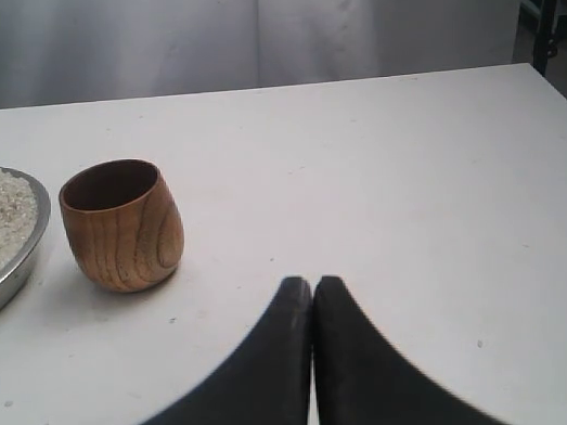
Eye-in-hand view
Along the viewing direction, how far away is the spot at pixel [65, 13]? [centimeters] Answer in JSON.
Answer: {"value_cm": 82.8}
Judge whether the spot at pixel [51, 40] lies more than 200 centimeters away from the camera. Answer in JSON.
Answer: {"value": false}
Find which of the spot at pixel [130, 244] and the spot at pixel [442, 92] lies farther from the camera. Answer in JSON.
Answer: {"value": "spot at pixel [442, 92]"}
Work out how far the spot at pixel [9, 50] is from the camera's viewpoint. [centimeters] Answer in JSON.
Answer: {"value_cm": 85.5}
